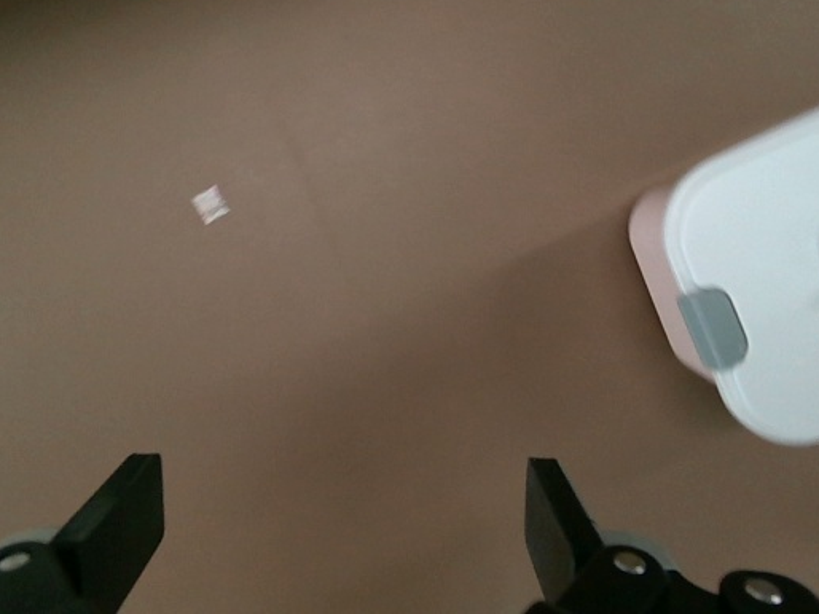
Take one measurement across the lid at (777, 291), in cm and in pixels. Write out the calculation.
True size ≈ 23.2 cm
Edge pixels: (777, 128), (777, 440)
Apparent size = 440 - 128 = 312 px
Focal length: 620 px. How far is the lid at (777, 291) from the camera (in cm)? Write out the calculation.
Distance = focal length * true size / apparent size = 620 * 23.2 / 312 = 46.1 cm
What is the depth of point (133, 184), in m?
0.546
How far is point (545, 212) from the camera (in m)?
0.559
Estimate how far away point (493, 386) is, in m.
0.572
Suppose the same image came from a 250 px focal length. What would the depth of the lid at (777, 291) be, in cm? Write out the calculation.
Distance = focal length * true size / apparent size = 250 * 23.2 / 312 = 18.6 cm
